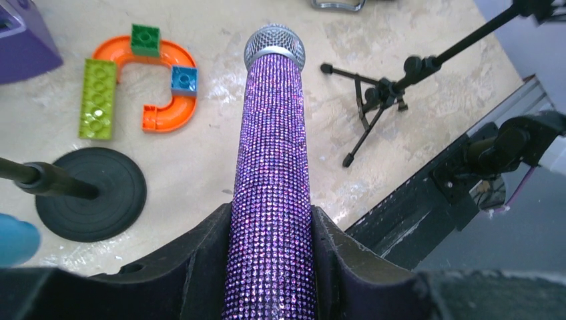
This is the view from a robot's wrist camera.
Operator: Let me know the depth of the spot at (112, 176). Report lengths in millimeters.
Robot: 332 millimetres.
Operator: Guess how far the spot at (139, 213) is from the lens. Report lengths in millimeters.
Robot: 342 millimetres.
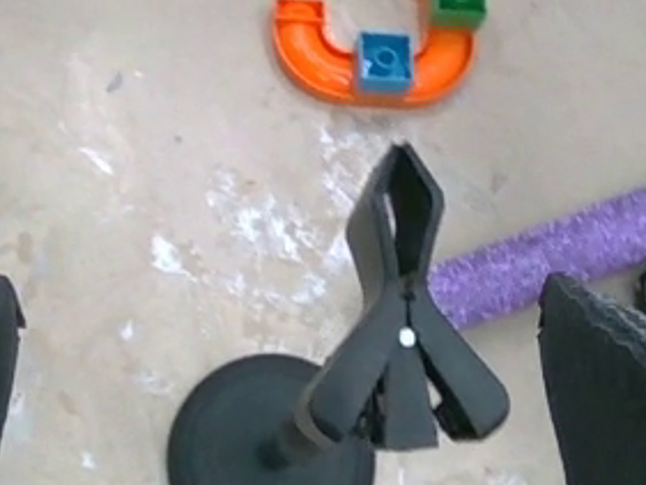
Operator: Let me know the depth of the spot at (270, 368). Report lengths in millimeters.
Robot: 544 millimetres.
Operator: Guess how far the spot at (254, 214) is from the lens. Report lengths in millimeters.
Robot: 580 millimetres.
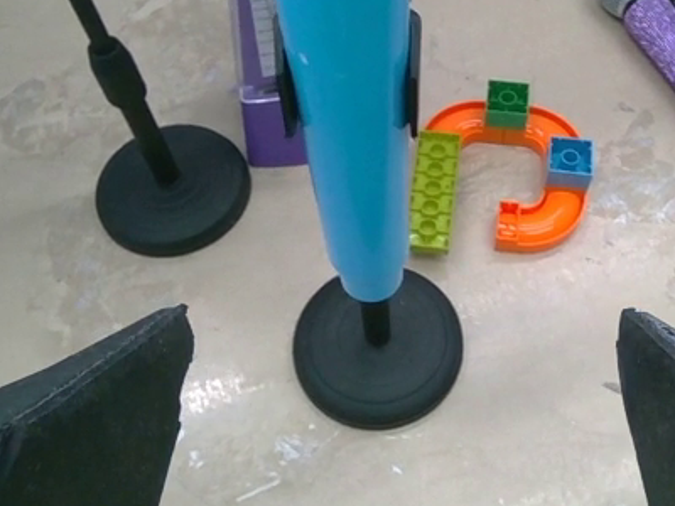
Operator: Let me know the depth of the spot at (395, 282). Report lengths in millimeters.
Robot: 286 millimetres.
Operator: Guess how far the spot at (387, 414) is from the lens. Report lengths in millimeters.
Robot: 449 millimetres.
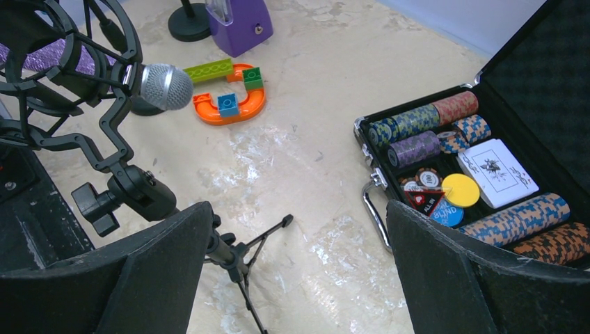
Operator: Let me know the depth of the spot at (387, 238). Report lengths in millimeters.
Robot: 410 millimetres.
Operator: Guess how far the spot at (309, 61) is from the lens. Report lengths in millimeters.
Robot: 582 millimetres.
